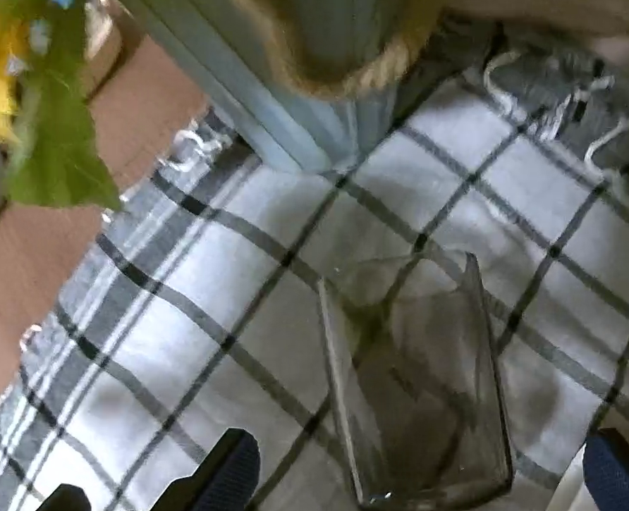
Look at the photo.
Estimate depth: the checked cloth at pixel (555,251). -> 20.0 cm.
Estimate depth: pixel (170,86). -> 33.9 cm.
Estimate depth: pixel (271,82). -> 17.2 cm.
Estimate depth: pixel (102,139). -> 33.1 cm.
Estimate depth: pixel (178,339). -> 22.5 cm.
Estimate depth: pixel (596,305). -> 18.3 cm.
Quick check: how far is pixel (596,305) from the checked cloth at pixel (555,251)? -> 3.6 cm.
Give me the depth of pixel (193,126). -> 29.3 cm.
